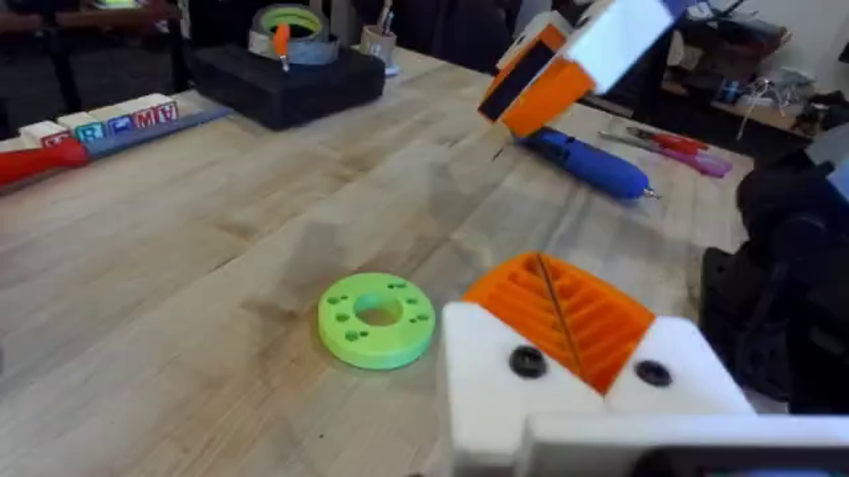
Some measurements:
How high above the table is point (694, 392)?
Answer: 21.9 centimetres.
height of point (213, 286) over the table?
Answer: 0.0 centimetres.
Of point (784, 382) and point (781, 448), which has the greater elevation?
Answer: Point (781, 448).
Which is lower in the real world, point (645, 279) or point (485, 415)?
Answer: Point (645, 279).
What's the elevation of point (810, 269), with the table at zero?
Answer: 9.6 centimetres.
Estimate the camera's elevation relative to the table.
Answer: 28.2 centimetres.
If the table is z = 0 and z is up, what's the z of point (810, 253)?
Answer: 10.9 centimetres.
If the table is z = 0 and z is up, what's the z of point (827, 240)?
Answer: 12.3 centimetres.
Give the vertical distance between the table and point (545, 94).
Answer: 19.0 centimetres.
